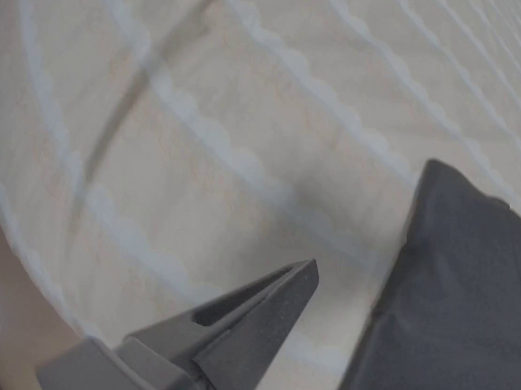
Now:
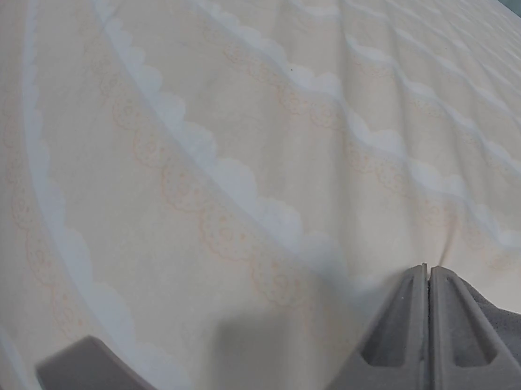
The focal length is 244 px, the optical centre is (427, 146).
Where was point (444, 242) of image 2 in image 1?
out of view
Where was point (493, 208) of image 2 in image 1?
out of view
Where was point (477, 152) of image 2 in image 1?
out of view
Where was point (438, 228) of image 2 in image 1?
out of view
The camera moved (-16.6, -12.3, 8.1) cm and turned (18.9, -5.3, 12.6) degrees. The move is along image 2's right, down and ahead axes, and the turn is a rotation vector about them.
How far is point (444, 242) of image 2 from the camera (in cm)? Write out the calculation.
Match in image 1: out of view, so can't triangulate
Estimated depth ≈ 12.4 cm
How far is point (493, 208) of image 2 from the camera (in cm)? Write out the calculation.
Match in image 1: out of view, so can't triangulate
Estimated depth ≈ 15.9 cm
